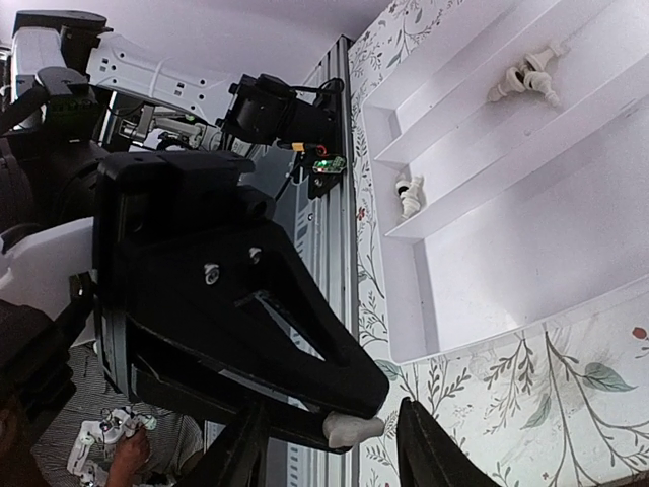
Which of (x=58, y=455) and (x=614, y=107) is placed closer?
(x=614, y=107)

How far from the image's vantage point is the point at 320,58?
0.599m

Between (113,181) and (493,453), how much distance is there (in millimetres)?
239

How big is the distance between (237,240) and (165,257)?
0.095 ft

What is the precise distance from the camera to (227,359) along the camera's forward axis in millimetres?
87

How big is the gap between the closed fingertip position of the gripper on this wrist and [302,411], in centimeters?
1.2

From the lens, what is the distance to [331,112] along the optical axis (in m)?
0.461

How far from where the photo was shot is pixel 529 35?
18.4 cm

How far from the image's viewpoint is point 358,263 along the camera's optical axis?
347 millimetres

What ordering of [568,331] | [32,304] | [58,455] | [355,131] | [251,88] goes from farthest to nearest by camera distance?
[58,455]
[355,131]
[251,88]
[568,331]
[32,304]

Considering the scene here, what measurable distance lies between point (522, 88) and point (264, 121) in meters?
0.298

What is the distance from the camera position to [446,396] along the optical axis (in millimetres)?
216

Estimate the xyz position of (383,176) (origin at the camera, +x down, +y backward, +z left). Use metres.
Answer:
(-0.058, -0.303, -0.052)

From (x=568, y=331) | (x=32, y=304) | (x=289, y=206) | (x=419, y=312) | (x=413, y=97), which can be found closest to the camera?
(x=32, y=304)

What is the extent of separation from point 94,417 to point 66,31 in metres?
1.071

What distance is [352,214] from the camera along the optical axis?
382 millimetres

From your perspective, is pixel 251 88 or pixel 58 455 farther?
pixel 58 455

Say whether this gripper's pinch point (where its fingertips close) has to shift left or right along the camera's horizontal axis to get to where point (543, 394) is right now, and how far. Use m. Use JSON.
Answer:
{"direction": "right", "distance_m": 0.123}

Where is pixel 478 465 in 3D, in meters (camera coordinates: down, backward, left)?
(0.144, -0.176, -0.098)

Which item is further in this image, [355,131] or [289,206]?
[289,206]

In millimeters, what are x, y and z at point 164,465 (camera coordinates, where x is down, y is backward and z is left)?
(697, -841, 502)

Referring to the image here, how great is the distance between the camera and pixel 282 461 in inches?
14.64

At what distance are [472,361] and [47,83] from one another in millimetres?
320

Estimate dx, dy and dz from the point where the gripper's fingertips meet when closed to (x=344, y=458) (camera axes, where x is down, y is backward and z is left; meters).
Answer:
(0.153, -0.191, -0.016)

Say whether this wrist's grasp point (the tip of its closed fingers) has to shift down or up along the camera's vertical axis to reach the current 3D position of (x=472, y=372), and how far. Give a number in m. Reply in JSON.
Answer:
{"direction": "down", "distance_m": 0.035}

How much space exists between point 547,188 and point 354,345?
16.9 centimetres

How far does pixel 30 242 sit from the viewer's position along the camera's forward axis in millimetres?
77
